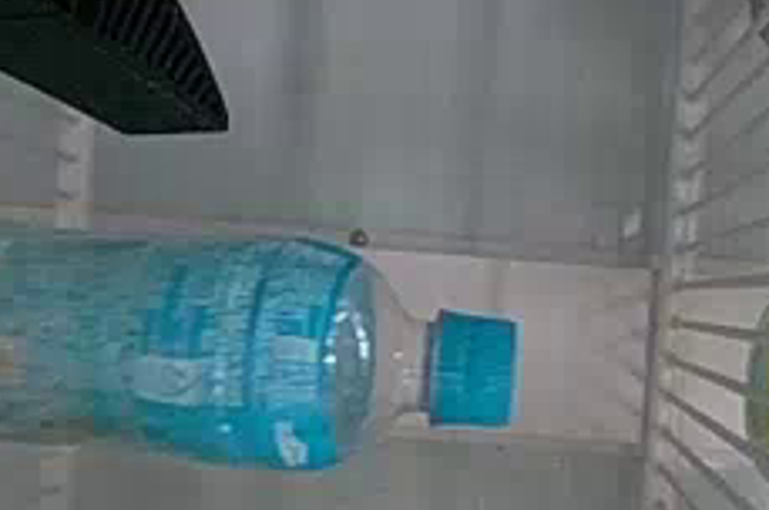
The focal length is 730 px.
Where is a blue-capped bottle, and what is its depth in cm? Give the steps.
Location: (240, 353)
Edges: (191, 458), (206, 244)
Size in the image = sqrt((206 - 191)^2 + (458 - 244)^2) = 215 px
Real size ≈ 5.5 cm
Depth = focal length * real size / size in the image = 730 * 5.5 / 215 = 18.7 cm
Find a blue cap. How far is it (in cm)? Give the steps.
Location: (475, 340)
Edges: (473, 317), (473, 424)
Size in the image = 424 - 317 = 107 px
Real size ≈ 2.9 cm
Depth = focal length * real size / size in the image = 730 * 2.9 / 107 = 19.8 cm
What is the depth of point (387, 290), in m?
0.198
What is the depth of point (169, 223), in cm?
35.6
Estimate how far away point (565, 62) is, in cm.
35.1
